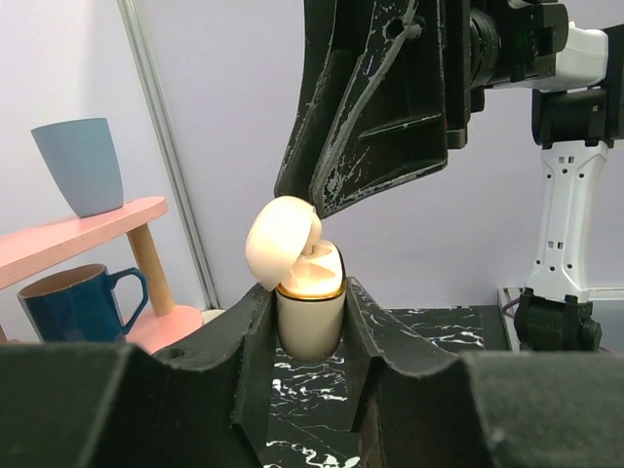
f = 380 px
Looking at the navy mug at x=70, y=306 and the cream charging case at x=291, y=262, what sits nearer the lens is the cream charging case.
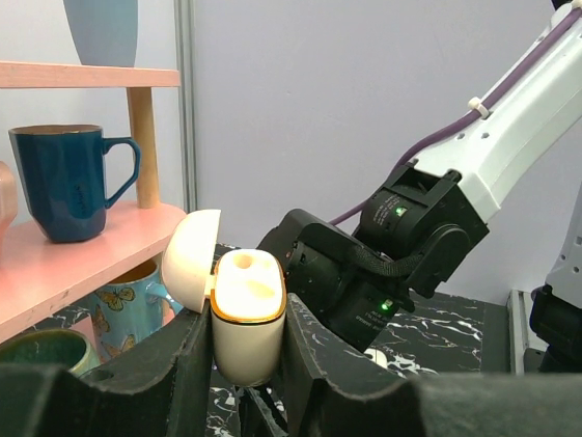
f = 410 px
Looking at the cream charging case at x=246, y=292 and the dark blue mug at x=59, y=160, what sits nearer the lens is the cream charging case.
